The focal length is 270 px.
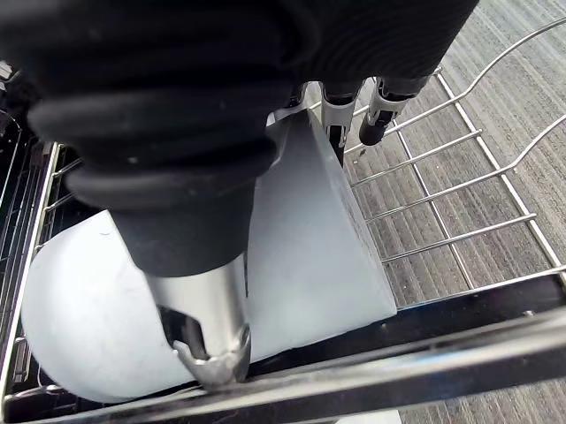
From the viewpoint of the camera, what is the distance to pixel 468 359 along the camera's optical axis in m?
0.079

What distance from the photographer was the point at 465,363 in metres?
0.078

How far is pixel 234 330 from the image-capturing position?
0.241 feet

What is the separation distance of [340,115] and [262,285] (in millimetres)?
106

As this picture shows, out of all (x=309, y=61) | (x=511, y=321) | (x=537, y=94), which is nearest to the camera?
(x=309, y=61)

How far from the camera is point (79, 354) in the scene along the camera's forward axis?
9.6 cm

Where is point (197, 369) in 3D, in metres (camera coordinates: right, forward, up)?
(-0.022, 0.075, -0.042)

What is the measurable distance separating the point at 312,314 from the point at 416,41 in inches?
3.18

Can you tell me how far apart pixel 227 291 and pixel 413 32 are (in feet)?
0.254

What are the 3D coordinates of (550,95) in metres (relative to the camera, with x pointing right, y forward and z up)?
(0.521, 0.496, 0.240)

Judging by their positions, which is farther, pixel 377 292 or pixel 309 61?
pixel 377 292

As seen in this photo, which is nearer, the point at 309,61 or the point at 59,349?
the point at 309,61

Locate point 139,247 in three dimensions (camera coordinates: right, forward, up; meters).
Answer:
(-0.029, 0.058, -0.006)

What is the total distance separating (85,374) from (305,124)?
0.396 ft

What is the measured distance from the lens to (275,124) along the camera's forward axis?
3.86 inches

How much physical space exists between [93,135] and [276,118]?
3.60 inches

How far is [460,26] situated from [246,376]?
0.121 m

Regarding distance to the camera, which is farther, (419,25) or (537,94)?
(537,94)

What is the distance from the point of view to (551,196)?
0.460 meters

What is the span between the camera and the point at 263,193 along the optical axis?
3.45 inches

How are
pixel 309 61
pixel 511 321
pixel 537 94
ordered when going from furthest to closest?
1. pixel 537 94
2. pixel 511 321
3. pixel 309 61

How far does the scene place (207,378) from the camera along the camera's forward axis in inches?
3.06

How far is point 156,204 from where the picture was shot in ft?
0.167
